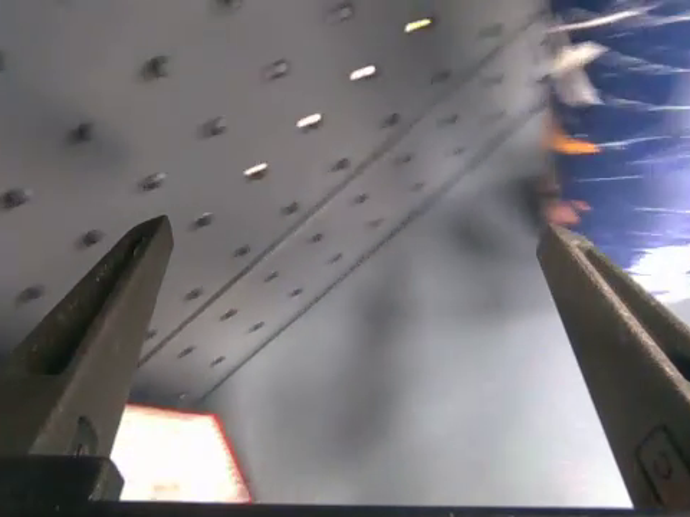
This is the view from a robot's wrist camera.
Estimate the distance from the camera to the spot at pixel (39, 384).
7.4 centimeters
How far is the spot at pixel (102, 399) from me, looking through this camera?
8.6 centimeters
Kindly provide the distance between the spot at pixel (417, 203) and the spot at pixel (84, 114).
14.9 centimeters
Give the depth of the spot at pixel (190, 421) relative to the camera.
20.6 centimeters
